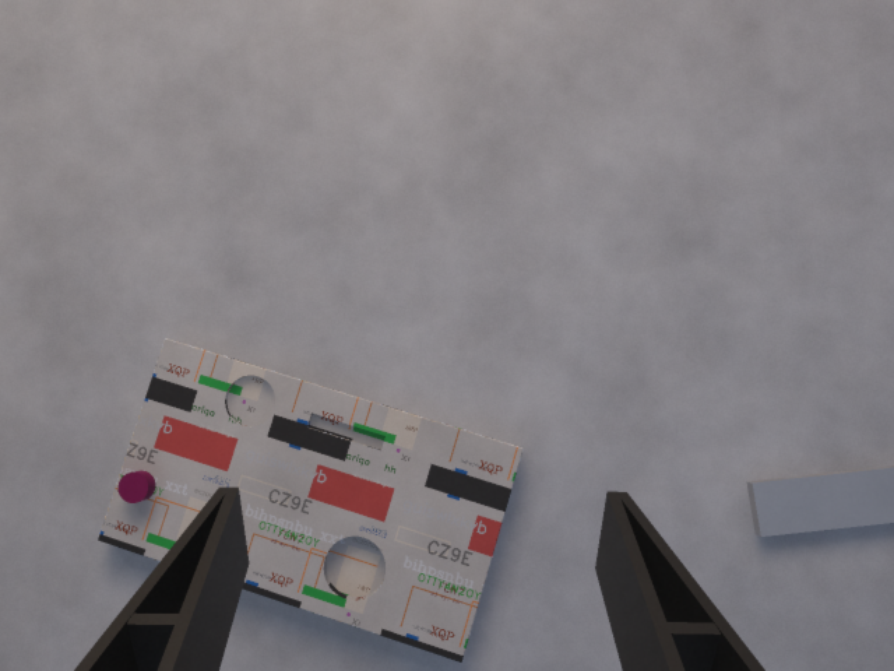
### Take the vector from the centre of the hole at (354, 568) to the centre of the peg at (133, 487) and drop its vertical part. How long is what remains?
~123 mm.

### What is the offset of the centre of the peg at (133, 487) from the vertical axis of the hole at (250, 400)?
~74 mm.

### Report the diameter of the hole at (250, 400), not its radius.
~28 mm.

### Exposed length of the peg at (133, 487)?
~10 mm.

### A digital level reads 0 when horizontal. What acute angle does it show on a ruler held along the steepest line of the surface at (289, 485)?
~0°.

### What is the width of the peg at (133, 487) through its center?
~16 mm.

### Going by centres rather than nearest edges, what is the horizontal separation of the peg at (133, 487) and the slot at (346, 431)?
~115 mm.

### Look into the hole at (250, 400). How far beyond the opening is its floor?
~4 mm.

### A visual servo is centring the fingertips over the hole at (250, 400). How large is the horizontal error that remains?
~105 mm.

